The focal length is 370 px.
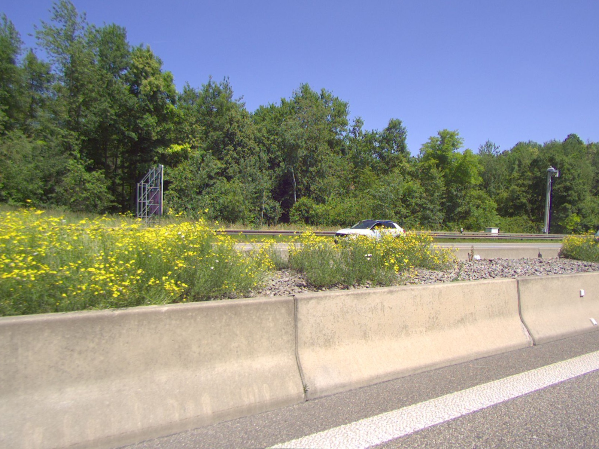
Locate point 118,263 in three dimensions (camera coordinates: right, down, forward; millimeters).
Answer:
(-1500, 313, 2995)

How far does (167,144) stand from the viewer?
117ft

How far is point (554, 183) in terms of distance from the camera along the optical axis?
5268cm

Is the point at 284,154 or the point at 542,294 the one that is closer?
the point at 542,294

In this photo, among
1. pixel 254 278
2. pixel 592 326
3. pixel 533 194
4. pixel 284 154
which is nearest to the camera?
pixel 254 278

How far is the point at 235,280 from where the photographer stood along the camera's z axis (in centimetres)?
369

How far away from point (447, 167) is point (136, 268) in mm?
52246

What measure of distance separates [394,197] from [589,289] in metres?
34.8

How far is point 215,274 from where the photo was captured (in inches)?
142

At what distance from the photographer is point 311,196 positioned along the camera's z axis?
4102 centimetres

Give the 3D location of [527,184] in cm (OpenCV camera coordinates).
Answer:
(3440, -581, 5724)

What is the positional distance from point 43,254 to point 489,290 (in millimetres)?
4895

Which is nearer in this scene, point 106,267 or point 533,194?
point 106,267

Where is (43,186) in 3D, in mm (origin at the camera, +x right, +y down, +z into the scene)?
(-20672, -2921, 29011)

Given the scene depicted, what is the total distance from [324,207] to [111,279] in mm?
36000

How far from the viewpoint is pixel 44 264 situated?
2.85 metres

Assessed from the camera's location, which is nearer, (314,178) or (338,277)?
(338,277)

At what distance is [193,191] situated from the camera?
31.5 meters

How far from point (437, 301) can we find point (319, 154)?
37486 millimetres

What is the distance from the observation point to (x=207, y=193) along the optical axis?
35.2m

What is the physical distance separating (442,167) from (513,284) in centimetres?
4763

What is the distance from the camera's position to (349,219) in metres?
34.8

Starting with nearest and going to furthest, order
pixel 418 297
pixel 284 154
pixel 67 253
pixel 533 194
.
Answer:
pixel 67 253 < pixel 418 297 < pixel 284 154 < pixel 533 194
